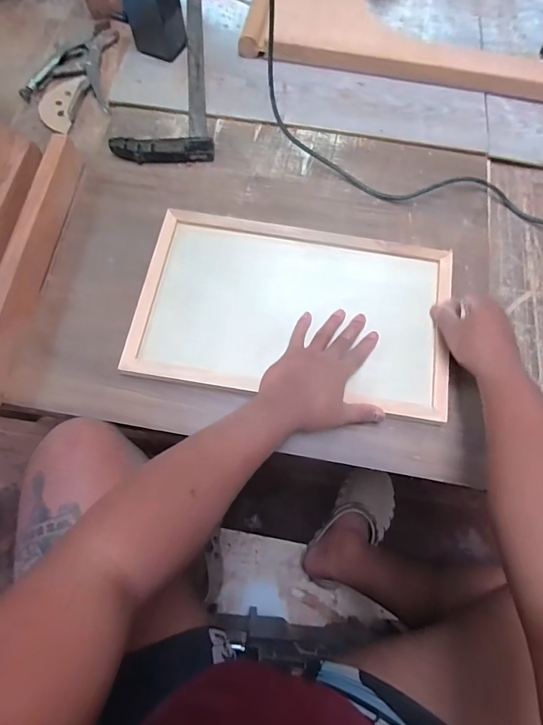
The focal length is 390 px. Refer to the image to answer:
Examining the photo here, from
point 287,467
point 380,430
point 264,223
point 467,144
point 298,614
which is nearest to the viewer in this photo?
point 380,430

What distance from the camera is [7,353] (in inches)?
19.46

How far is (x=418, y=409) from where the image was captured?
0.478 metres

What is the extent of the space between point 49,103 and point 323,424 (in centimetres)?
67.2

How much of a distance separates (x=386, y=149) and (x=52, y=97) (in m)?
0.544

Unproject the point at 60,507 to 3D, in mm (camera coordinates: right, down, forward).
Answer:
(-220, 151, 411)

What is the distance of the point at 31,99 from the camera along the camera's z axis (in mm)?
642

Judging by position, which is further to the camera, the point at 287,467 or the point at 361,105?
the point at 287,467

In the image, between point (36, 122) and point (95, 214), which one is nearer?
point (95, 214)

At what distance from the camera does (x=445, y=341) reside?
488 mm

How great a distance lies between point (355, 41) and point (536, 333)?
56.9cm

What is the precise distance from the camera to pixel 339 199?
0.596 meters

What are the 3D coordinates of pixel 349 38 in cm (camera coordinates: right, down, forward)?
(13.3, -55.2, 67.2)

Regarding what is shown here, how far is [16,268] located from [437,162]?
24.52 inches

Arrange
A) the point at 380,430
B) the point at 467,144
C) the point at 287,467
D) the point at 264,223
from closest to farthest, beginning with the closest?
1. the point at 380,430
2. the point at 264,223
3. the point at 467,144
4. the point at 287,467

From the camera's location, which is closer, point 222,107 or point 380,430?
point 380,430

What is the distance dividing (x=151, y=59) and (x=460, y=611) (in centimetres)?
95.0

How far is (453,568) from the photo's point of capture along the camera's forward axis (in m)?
0.548

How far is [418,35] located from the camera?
716 millimetres

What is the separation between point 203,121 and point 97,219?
9.10 inches

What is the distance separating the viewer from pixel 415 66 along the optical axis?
2.202 feet

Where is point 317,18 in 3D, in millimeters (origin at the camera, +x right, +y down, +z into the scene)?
(78, -587, 674)

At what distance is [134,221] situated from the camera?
0.571m
